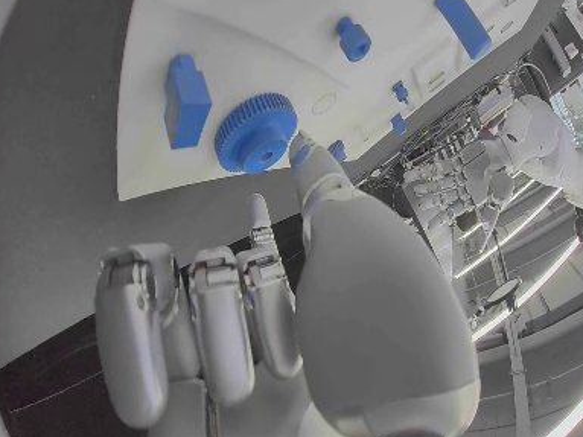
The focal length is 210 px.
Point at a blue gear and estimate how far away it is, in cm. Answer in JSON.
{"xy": [258, 133], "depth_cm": 12.6}
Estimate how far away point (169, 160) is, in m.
0.110
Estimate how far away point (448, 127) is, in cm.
59.9
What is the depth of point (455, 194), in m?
0.320
